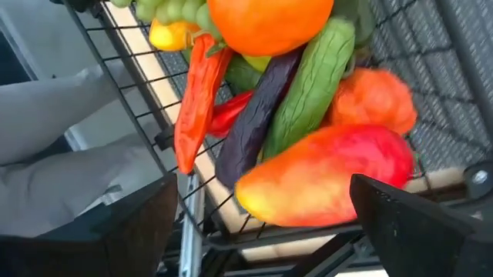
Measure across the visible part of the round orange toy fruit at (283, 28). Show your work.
Real size ~ 6.2 cm
Edge pixels: (218, 28), (321, 28)
Apparent size = 321 - 218 = 103 px
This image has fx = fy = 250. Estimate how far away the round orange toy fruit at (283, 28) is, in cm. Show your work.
Depth = focal length * real size / apparent size = 250 * 6.2 / 103 = 15.0 cm
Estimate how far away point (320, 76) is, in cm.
16.8
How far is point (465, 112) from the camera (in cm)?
21.6
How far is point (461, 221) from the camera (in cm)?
6.4
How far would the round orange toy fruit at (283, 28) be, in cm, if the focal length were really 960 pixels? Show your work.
Depth = focal length * real size / apparent size = 960 * 6.2 / 103 = 57.8 cm
